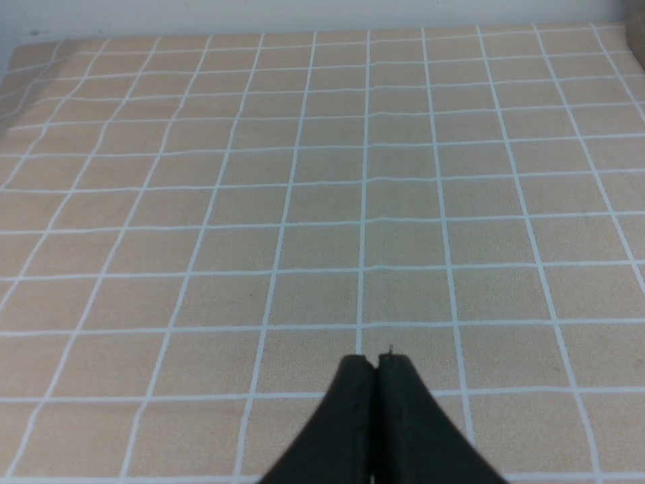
Input: what is distance of point (7, 251) to the camera
In inches, please.
Output: 13.9
Input: Estimate the real-world distance between point (217, 265) and point (383, 106). In inches, please.
Output: 7.3
Input: How far away does point (586, 177) sit from the point where this was shot in inches?
Output: 14.1
Input: Distance from camera: which is greater, point (435, 408) or point (446, 99)?
Output: point (446, 99)
Input: Tell me the distance between the camera and point (217, 265). In inches, please.
Output: 13.0
Input: Looking at this photo, what's the depth of point (383, 106) in inches?
Output: 17.3
Input: What's the as-the-crow-flies distance from point (167, 339) to point (435, 408) in inches?
Output: 8.8
Input: How far are point (7, 251) and point (586, 177) from each other in inches?
Output: 13.3
